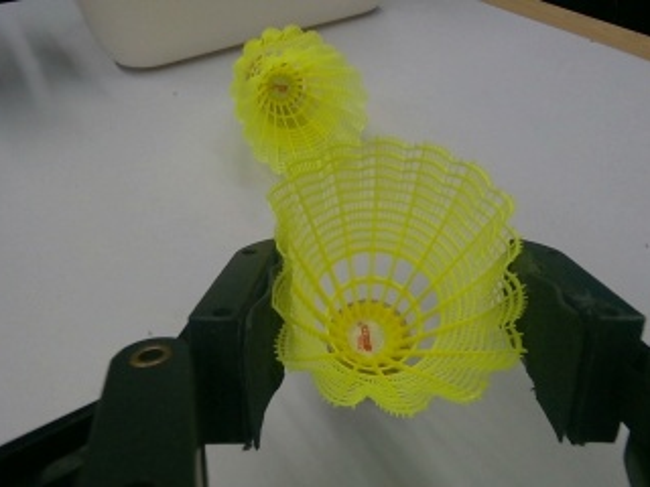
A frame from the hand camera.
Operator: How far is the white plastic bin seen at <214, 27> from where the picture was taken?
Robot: 331 mm
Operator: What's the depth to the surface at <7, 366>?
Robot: 171 mm
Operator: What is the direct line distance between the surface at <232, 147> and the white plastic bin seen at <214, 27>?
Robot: 128 mm
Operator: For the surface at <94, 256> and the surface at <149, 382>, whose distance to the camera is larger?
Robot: the surface at <94, 256>
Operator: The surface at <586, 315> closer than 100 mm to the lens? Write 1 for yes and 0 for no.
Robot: 1
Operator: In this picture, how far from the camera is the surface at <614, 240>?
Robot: 189 mm
